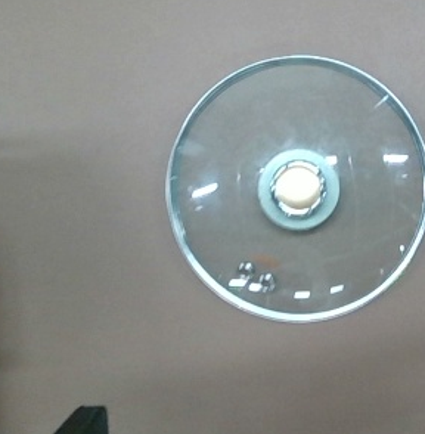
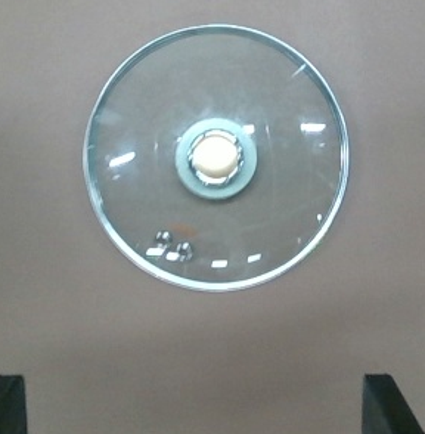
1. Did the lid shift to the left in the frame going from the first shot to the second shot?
yes
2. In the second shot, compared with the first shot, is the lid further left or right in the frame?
left
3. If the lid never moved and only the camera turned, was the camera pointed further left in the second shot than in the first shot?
no
